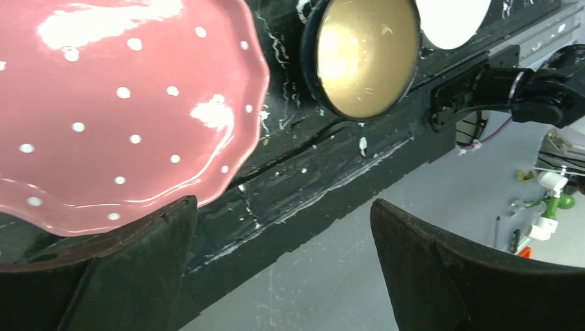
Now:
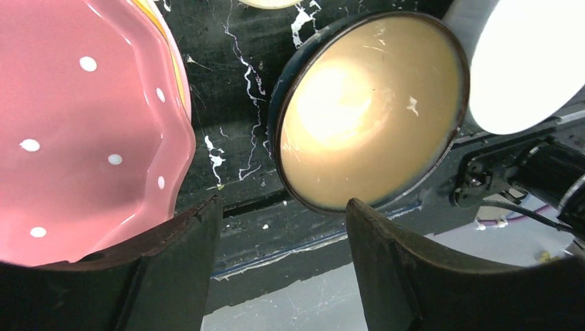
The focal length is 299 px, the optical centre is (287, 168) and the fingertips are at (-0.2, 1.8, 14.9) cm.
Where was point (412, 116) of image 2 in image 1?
[388, 36]
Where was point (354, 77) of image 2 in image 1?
[343, 35]
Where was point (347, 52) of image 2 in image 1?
[336, 15]
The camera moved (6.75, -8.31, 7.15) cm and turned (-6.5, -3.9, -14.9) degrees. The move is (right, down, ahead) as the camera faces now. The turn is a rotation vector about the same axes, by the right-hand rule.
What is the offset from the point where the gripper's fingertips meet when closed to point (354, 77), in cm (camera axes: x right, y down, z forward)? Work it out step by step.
Same point in image 1: (343, 35)
Lens distortion: small
Without the rotation = (343, 35) rotated by (6.5, 3.9, 14.9) degrees = (408, 13)
Disparity in y = 13 − 77 = -64 px
Pixels from centre = 13 − 168 = -155 px
Depth = (focal length × move down − pixels from centre × move ahead) ÷ disparity = (299 × (-8.31) − (-155) × 7.15) ÷ (-64) = (-2484.69 − (-1108.25)) ÷ (-64) = -1376.44 ÷ (-64) = 21.5 cm
Right of the camera = (x − centre x) × depth ÷ focal length = (354 − 287) × 21.5 ÷ 299 = 4.8 cm
Down from the camera = (y − centre y) × depth ÷ focal length = (77 − 168) × 21.5 ÷ 299 = -6.5 cm
Offset = (right, down, depth) − fingertips = (4.8, -6.5, 21.5) − (-0.2, 1.8, 14.9) = (5.0, -8.3, 6.6) cm
Would closing now pinch that exact spot? no
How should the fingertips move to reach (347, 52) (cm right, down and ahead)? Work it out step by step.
Same point in image 1: (336, 15)
Lens distortion: small
Without the rotation = (336, 15) rotated by (6.5, 3.9, 14.9) degrees = (407, -11)
Disparity in y = -11 − 52 = -63 px
Pixels from centre = -11 − 168 = -179 px
Depth = (focal length × move down − pixels from centre × move ahead) ÷ disparity = (299 × (-8.31) − (-179) × 7.15) ÷ (-63) = (-2484.69 − (-1279.85)) ÷ (-63) = -1204.84 ÷ (-63) = 19.1 cm
Right of the camera = (x − centre x) × depth ÷ focal length = (347 − 287) × 19.1 ÷ 299 = 3.8 cm
Down from the camera = (y − centre y) × depth ÷ focal length = (52 − 168) × 19.1 ÷ 299 = -7.4 cm
Offset = (right, down, depth) − fingertips = (3.8, -7.4, 19.1) − (-0.2, 1.8, 14.9) = (4.0, -9.2, 4.2) cm
Would closing now pinch that exact spot? no
